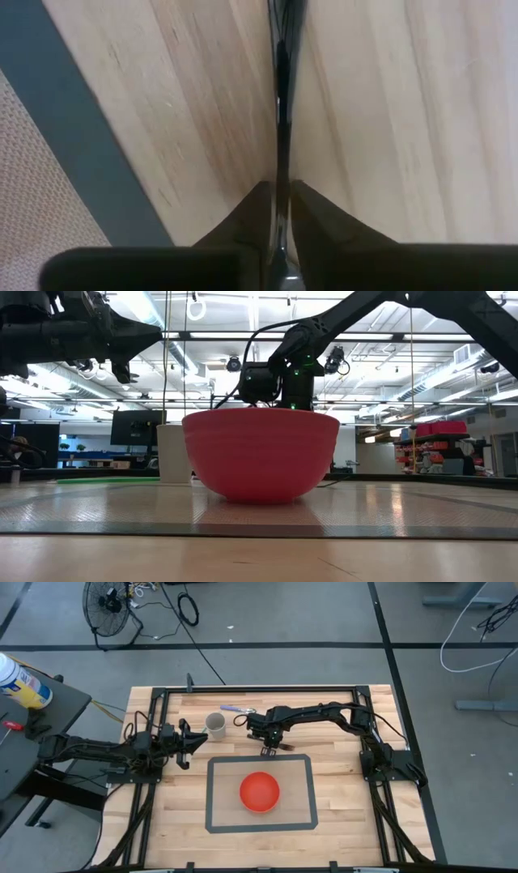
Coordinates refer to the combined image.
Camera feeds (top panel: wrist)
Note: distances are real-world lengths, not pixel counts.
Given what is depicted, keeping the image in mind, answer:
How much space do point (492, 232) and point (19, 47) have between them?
7.83 inches

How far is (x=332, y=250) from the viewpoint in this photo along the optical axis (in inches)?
2.44

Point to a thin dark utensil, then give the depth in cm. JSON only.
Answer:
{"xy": [280, 97], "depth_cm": 9.3}

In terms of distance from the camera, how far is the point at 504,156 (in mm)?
105

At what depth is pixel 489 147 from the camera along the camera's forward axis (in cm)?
10.3

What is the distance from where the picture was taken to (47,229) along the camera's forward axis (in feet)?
0.346

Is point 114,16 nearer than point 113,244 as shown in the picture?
Yes

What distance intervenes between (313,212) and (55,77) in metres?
0.095

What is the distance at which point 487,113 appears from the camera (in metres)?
0.099

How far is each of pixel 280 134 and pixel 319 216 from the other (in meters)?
0.036

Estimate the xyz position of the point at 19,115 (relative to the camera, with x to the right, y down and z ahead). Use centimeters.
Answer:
(-8.3, -1.1, 9.1)

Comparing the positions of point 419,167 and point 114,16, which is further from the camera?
point 419,167

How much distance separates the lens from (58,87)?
3.50 inches

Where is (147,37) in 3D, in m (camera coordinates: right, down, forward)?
(-0.036, -0.036, 0.085)

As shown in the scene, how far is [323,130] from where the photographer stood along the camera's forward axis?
98 millimetres

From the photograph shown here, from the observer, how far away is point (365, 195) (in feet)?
0.353

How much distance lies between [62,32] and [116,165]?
1.87 inches
